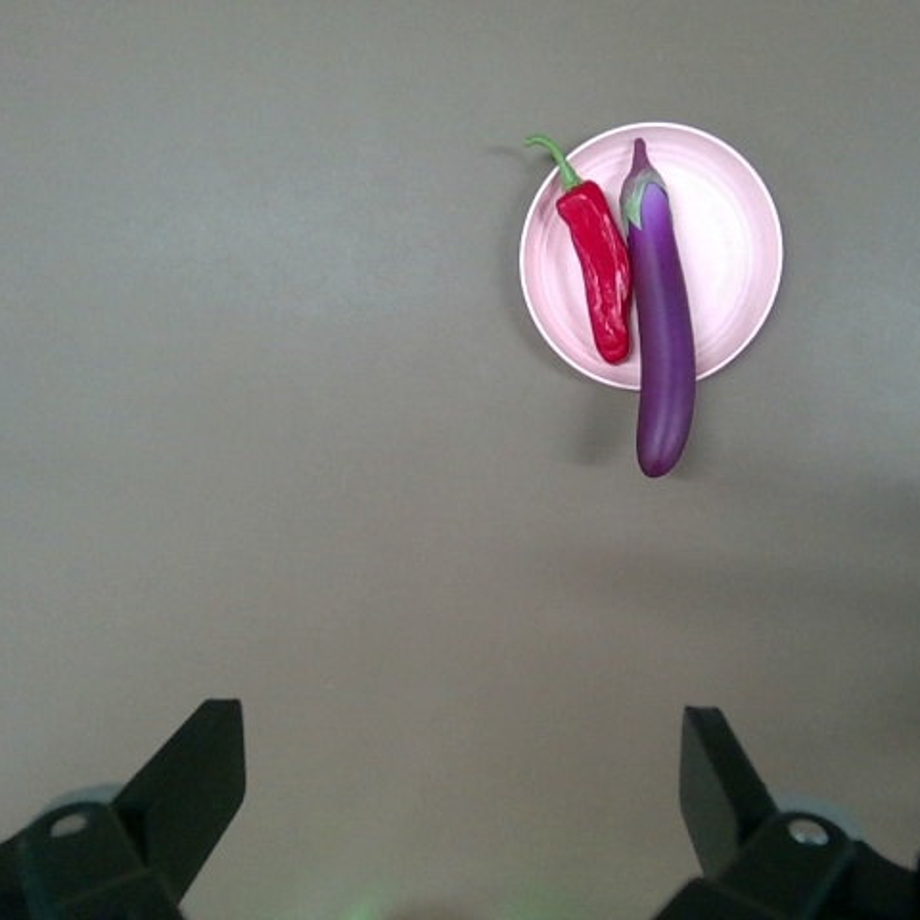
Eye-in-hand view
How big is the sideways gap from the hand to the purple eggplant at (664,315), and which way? right: 12.1 cm
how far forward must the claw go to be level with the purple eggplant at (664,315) around 38.6 cm
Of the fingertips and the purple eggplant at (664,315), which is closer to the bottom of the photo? the fingertips
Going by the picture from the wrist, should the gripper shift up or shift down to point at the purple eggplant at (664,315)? up
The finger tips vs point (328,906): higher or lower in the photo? higher
